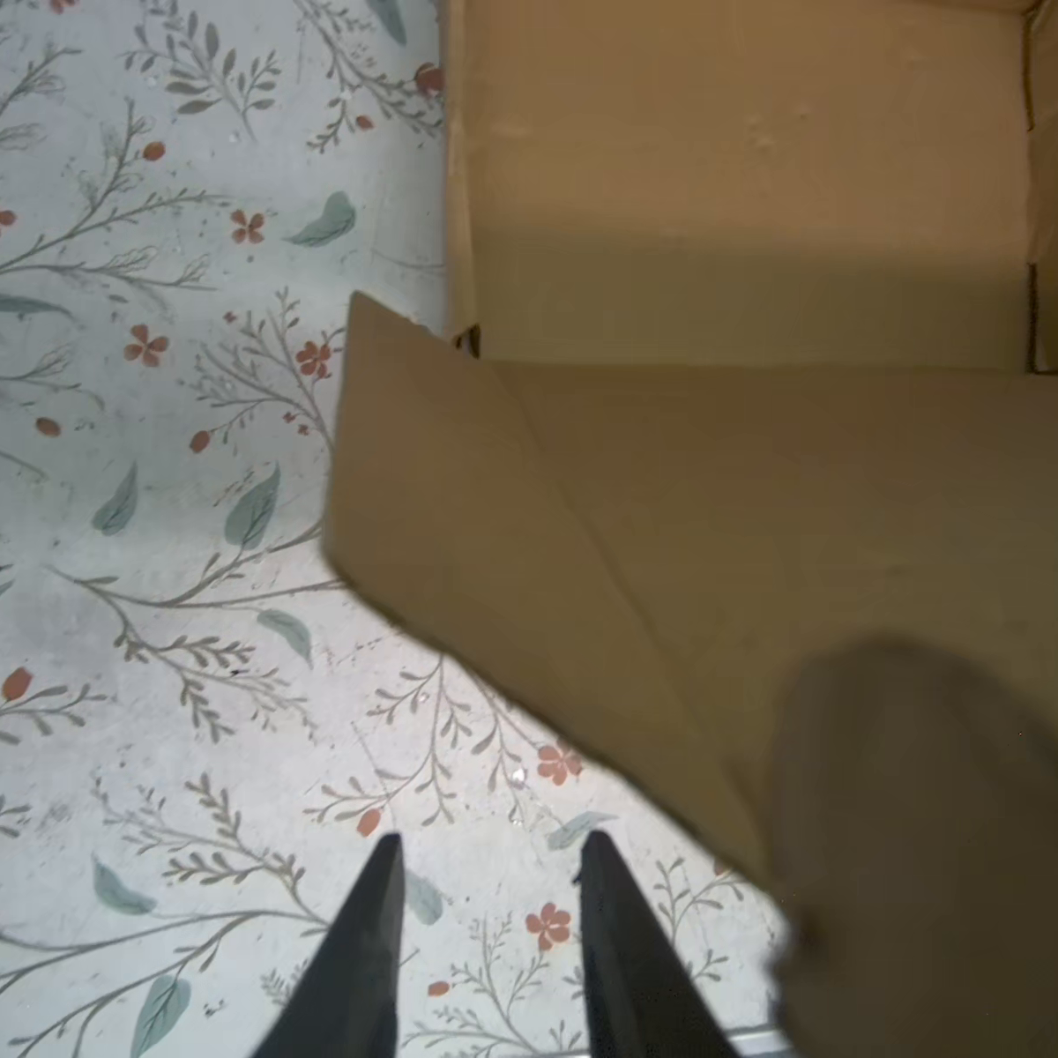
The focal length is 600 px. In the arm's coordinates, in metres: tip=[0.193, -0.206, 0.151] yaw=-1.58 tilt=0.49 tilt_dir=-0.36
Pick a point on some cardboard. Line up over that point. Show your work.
Cardboard: pixel (746, 182)
Going straight down, the gripper lands at: (418, 666)
Offset right in the picture ≈ 0.137 m
Offset up in the picture ≈ 0.187 m
Picture right, in the arm's axes = (cos(yaw), sin(yaw)) = (cos(-1.58), sin(-1.58)) = (-0.009, -1.000)
Picture up, in the arm's axes = (-sin(yaw), cos(yaw)) = (1.000, -0.009)
Move = offset right × picture right + offset up × picture up = 0.137 × (-0.009, -1.000) + 0.187 × (1.000, -0.009) = (0.186, -0.139) m
Target = tip + move = (0.193, -0.206) + (0.186, -0.139) = (0.379, -0.345) m
Distance to move = √(0.186² + (-0.139)²) = 0.232 m
Lined up already (within 0.02 m)? 0.232 ≥ 0.02, so no
